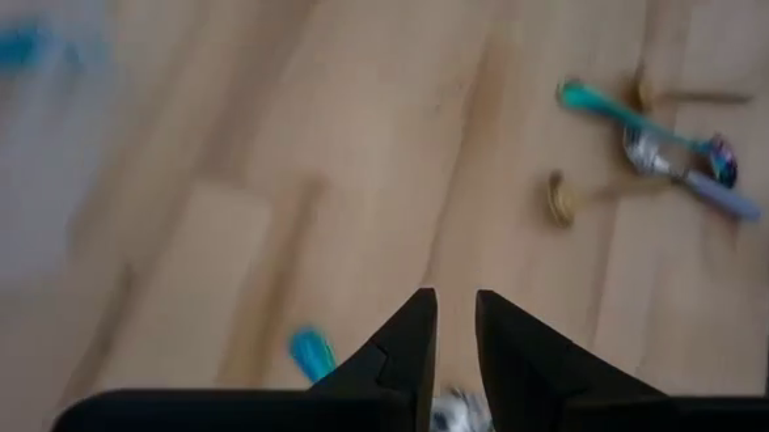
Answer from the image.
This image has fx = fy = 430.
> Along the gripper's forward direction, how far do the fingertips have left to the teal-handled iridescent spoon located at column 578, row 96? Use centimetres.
23.3 cm
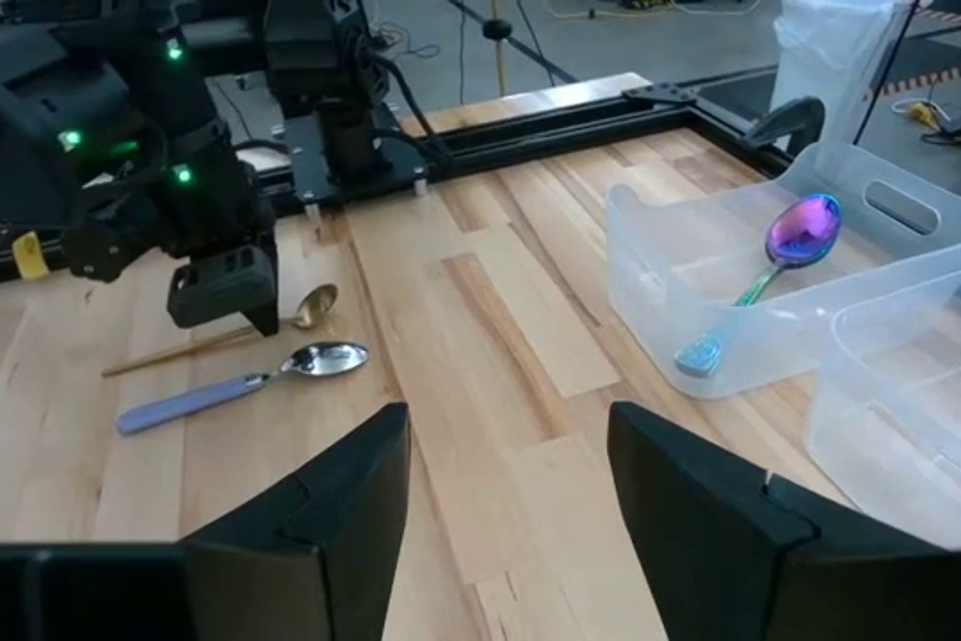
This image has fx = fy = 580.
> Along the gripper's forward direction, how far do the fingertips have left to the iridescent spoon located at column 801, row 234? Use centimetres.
30.4 cm
